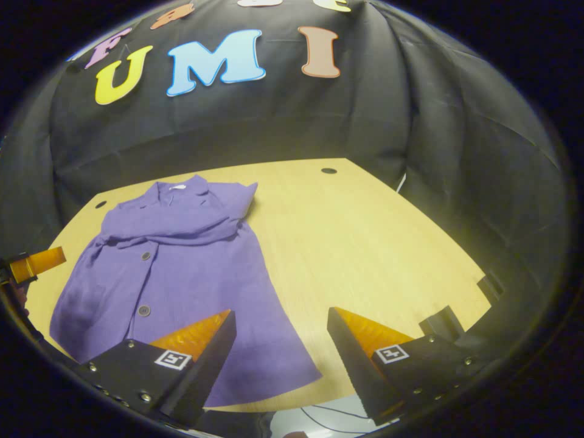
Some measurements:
(1) If I drew a straight line from the surface at (x=159, y=213) to the garment at pixel (x=173, y=267), how long would it be, in inches?
Solution: 8 inches
(2) How far off is the garment at pixel (x=173, y=267) from whoever took this picture, in inches?
Solution: 11 inches
(3) Which object has the greater depth, the surface at (x=358, y=312) or the surface at (x=159, y=213)?
Solution: The surface at (x=159, y=213)
(4) Estimate the camera's range to the surface at (x=373, y=291). (Unit: inches)
Solution: 10 inches
(5) Has the surface at (x=410, y=140) got more than 14 inches of space between it and the camera?
Solution: Yes
(6) depth from camera for the surface at (x=380, y=281)
(Unit: inches)
Solution: 11 inches
